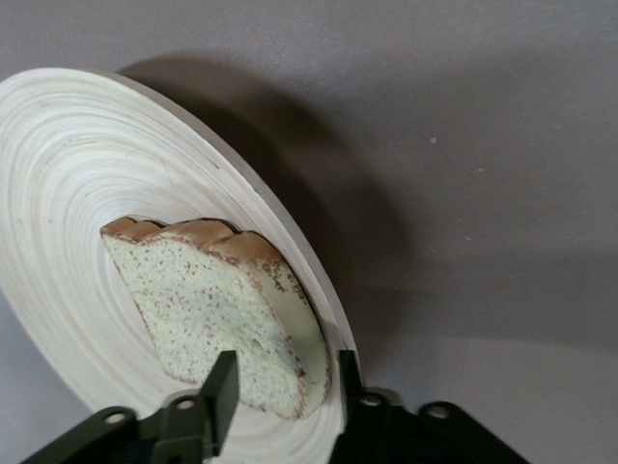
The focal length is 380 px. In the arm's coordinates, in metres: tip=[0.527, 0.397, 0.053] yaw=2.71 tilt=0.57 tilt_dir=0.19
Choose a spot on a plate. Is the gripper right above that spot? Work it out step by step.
Plate: pixel (98, 149)
Where the gripper would land: (289, 365)
Offset right in the picture ≈ -0.129 m
Offset up in the picture ≈ 0.081 m
Picture right, in the arm's axes = (cos(yaw), sin(yaw)) = (cos(2.71), sin(2.71)) = (-0.908, 0.418)
Picture up, in the arm's axes = (-sin(yaw), cos(yaw)) = (-0.418, -0.908)
Move = offset right × picture right + offset up × picture up = -0.129 × (-0.908, 0.418) + 0.081 × (-0.418, -0.908) = (0.083, -0.127) m
Target = tip + move = (0.527, 0.397) + (0.083, -0.127) = (0.610, 0.270) m
Distance to move = √(0.083² + (-0.127)²) = 0.152 m
Lined up (within 0.02 m)? 0.152 ≥ 0.02, so no
